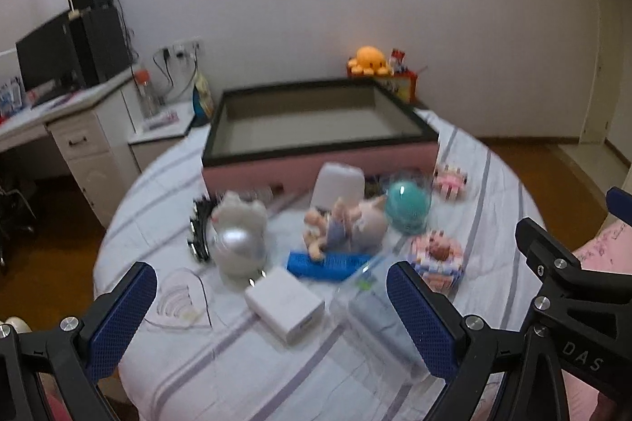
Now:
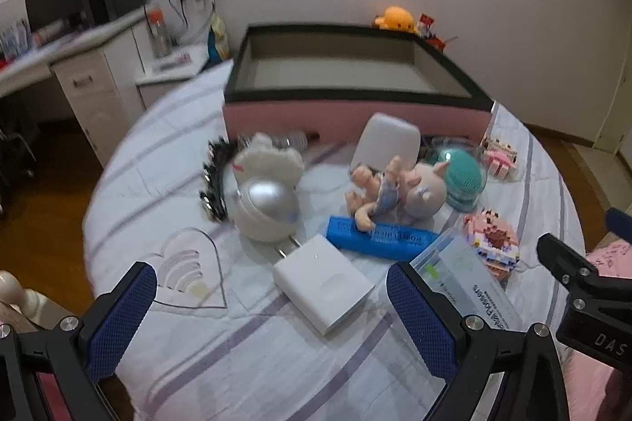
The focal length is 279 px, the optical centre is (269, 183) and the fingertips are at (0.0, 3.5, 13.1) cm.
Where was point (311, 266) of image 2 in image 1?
[272, 290]
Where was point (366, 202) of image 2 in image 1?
[318, 238]
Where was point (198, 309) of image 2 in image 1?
[189, 328]
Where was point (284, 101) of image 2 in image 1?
[251, 162]
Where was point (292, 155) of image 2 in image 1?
[257, 206]
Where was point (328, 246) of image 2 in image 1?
[287, 275]
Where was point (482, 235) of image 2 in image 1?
[424, 253]
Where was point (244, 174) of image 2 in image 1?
[219, 224]
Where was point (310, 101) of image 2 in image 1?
[271, 160]
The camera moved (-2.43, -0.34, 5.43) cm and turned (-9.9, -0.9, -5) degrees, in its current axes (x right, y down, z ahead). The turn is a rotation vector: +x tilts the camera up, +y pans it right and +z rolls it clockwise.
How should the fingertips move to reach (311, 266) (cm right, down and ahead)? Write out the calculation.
In image 1: (272, 290)
Lens distortion: small
Without the rotation = (272, 290) rotated by (9.9, 0.9, 5) degrees = (269, 238)
Parallax in x = 269 - 311 = -42 px
Pixels from centre = 269 - 269 = 0 px
Depth = (focal length * move right - pixels from centre * move ahead) / parallax = (279 * (-2.43) - 0 * 5.43) / (-42) = (-677.97 - 0) / (-42) = -677.97 / (-42) = 16.1 cm
Right of the camera ~ 2.6 cm
Down from the camera ~ 5.0 cm
From the fingertips = (right, down, depth) - fingertips = (2.6, 5.0, 16.1) - (0.0, 3.5, 13.1) = (2.6, 1.5, 3.0) cm
Would closing now pinch that exact spot? no
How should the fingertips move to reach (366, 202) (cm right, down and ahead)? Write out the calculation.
In image 1: (318, 238)
Lens distortion: too large to triangulate
Depth by eye ~ 19.0 cm
Right of the camera ~ 7.0 cm
Down from the camera ~ 1.4 cm
From the fingertips = (right, down, depth) - fingertips = (7.0, 1.4, 19.0) - (0.0, 3.5, 13.1) = (7.0, -2.1, 5.9) cm
Would closing now pinch that exact spot? no
